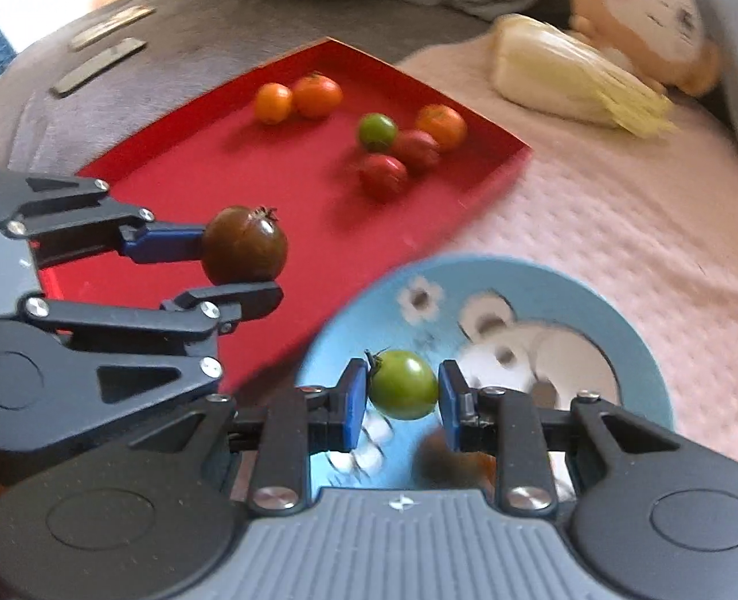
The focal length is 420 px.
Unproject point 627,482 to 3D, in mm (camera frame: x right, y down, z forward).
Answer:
(41, 30, 55)

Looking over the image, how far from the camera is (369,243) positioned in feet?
0.918

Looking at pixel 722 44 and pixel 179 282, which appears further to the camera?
pixel 722 44

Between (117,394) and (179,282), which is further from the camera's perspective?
(179,282)

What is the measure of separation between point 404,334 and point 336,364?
46 millimetres

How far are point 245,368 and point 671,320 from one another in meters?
0.280

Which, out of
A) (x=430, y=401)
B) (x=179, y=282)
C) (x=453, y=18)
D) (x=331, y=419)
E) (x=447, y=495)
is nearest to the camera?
(x=447, y=495)

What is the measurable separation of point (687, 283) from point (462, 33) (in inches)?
15.37

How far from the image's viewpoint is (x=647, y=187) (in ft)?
0.983

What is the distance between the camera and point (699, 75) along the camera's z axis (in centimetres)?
32.9

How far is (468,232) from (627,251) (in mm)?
122

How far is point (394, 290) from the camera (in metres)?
0.237

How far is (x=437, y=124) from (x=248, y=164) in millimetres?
151

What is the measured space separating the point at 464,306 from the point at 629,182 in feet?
0.643

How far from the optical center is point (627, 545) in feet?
0.141

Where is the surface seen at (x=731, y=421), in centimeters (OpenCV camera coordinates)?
(24.1, 8.9, 20.3)

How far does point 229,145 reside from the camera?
13.09 inches

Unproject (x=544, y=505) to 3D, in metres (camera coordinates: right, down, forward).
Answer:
(0.026, 0.032, 0.056)

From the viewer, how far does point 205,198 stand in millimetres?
303

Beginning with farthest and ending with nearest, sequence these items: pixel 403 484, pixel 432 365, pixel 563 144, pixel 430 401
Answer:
pixel 563 144, pixel 432 365, pixel 403 484, pixel 430 401

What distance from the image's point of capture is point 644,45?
317mm

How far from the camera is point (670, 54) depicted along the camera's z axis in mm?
314
